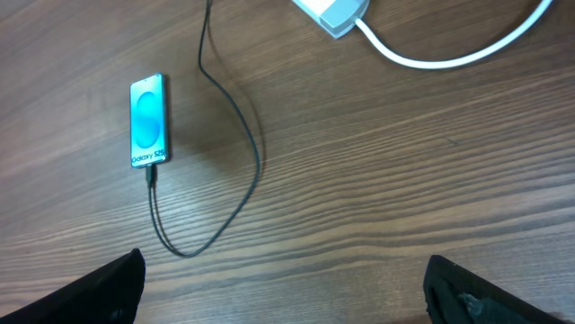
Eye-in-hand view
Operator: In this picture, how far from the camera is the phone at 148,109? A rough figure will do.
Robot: 0.46 m
